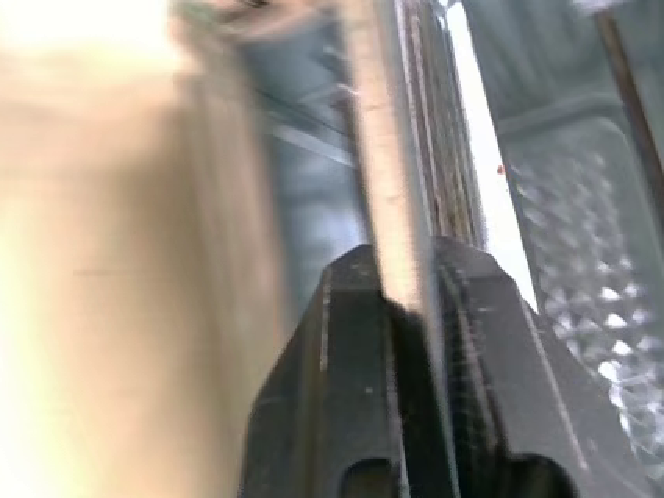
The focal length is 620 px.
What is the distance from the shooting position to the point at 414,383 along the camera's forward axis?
6.9cm

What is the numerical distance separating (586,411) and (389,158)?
0.035 metres

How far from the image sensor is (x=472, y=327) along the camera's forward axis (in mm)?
67

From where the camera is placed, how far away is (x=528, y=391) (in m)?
0.061

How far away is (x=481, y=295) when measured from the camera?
0.231 feet

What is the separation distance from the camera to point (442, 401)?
2.68 inches

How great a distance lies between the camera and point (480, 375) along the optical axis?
63 mm

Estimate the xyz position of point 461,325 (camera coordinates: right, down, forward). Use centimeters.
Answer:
(1.4, 0.8, 6.8)

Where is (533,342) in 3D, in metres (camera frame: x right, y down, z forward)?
(0.022, 0.010, 0.066)

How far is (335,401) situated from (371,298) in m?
0.015

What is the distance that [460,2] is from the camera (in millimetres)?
170

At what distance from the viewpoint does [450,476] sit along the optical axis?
2.62 inches

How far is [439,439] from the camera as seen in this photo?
0.221 ft

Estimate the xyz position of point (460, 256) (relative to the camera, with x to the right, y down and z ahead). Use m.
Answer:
(0.016, 0.001, 0.077)
